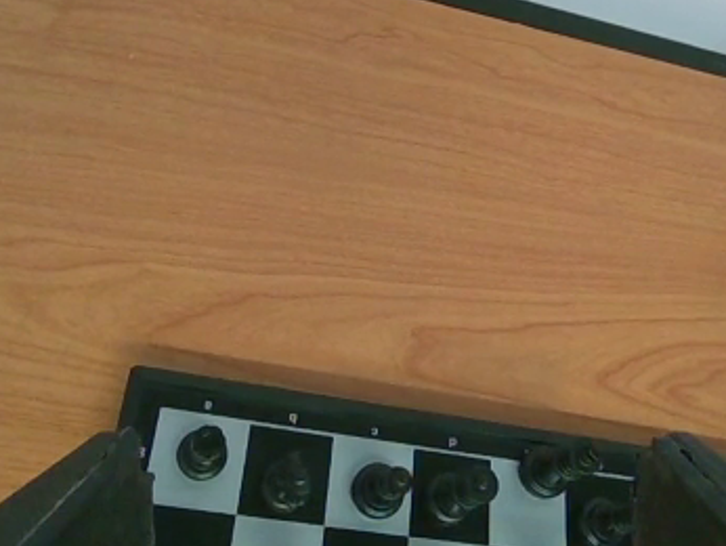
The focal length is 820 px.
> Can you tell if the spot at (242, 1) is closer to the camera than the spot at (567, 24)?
yes
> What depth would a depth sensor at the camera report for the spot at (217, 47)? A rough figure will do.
approx. 39 centimetres
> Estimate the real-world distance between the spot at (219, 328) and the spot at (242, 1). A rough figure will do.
approx. 17 centimetres
